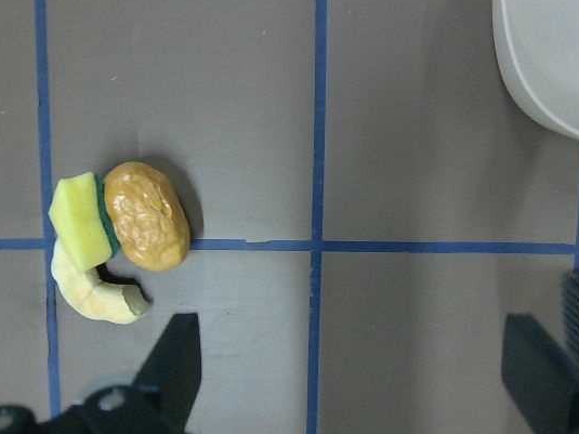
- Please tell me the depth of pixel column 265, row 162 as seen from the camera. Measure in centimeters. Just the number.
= 43.0
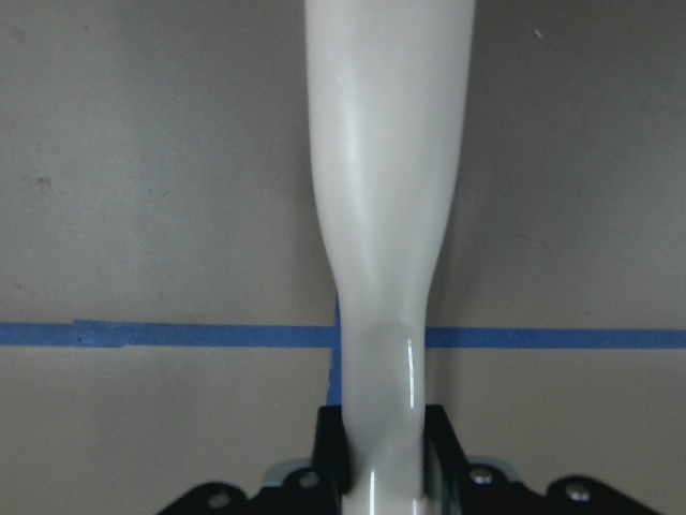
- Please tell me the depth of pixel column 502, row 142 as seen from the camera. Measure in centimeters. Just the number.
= 18.0
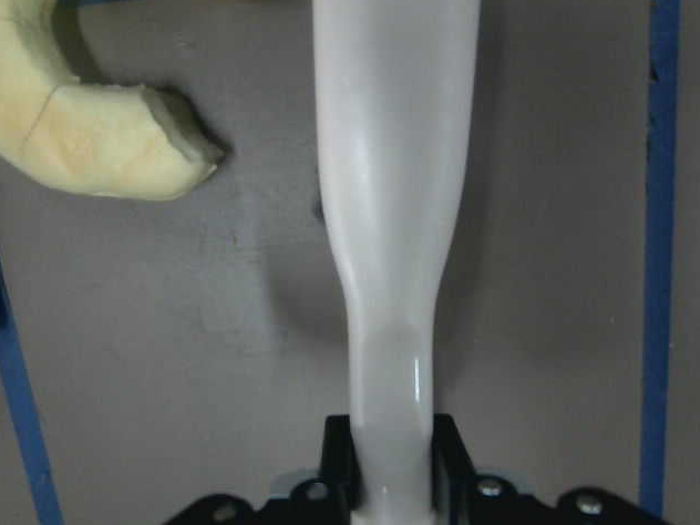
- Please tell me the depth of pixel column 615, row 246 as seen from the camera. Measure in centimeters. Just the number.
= 17.7
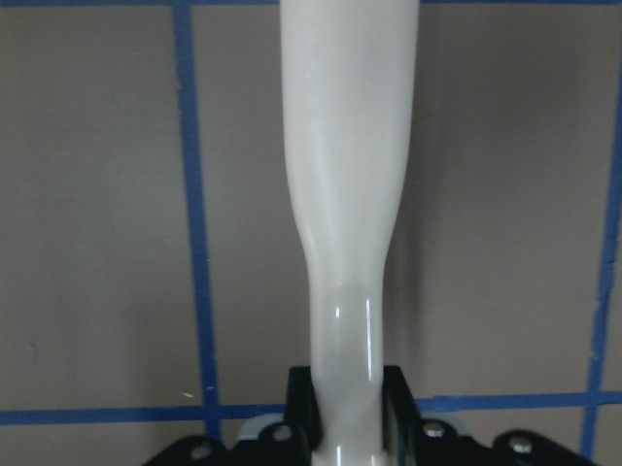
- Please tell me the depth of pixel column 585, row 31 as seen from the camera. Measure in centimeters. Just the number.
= 24.0
